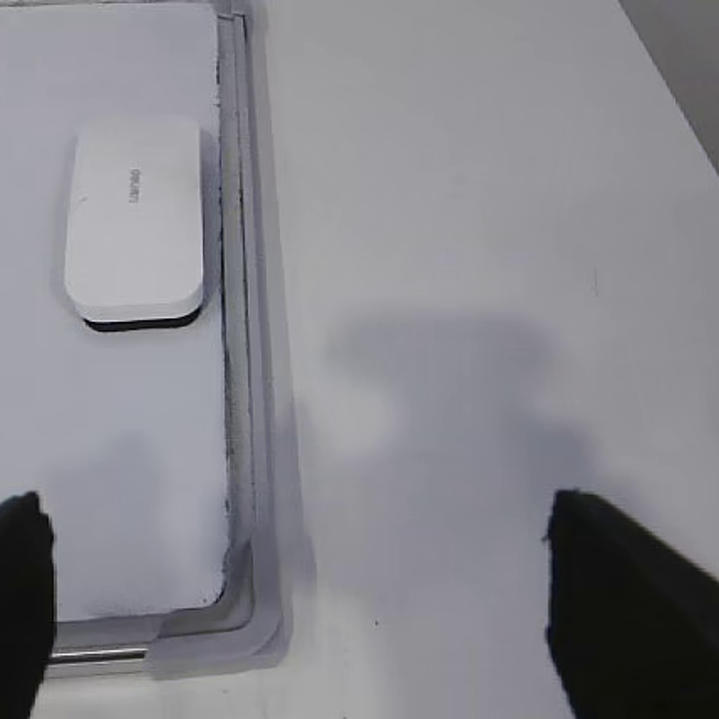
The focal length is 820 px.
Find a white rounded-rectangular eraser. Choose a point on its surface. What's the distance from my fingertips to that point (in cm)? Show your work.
Where the fingertips would meet: pixel (299, 544), depth ≈ 12.1 cm
White rounded-rectangular eraser: pixel (133, 242), depth ≈ 37.5 cm
Forward = object depth - fingertip depth = 37.5 - 12.1 = 25.4 cm
Right of the fingertips ≈ -7.8 cm
Down from the fingertips ≈ -8.5 cm
Straight-line distance = sqrt(forward^2 + right^2 + down^2) = sqrt(25.4^2 + (-7.8)^2 + (-8.5)^2) = 27.9 cm
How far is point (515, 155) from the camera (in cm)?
47.8
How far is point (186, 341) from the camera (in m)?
0.379
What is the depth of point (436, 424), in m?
0.368
